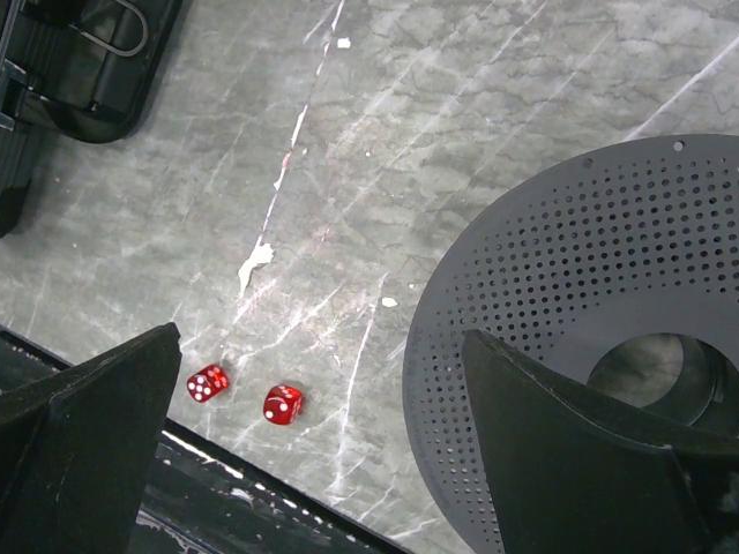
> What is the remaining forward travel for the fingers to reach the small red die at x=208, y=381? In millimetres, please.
~63mm
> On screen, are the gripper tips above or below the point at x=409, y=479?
Above
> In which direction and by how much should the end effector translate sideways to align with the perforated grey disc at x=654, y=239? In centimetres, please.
12.1cm right
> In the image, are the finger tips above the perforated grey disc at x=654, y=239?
No
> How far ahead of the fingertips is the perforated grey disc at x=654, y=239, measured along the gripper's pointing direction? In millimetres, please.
~45mm
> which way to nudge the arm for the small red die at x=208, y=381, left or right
Left
